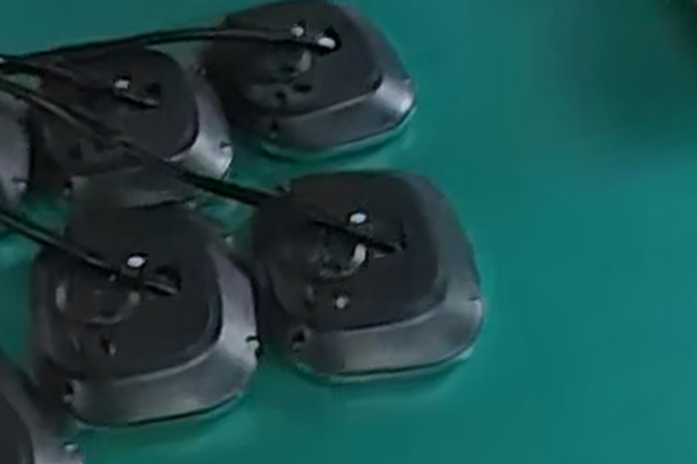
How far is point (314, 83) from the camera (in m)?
0.709
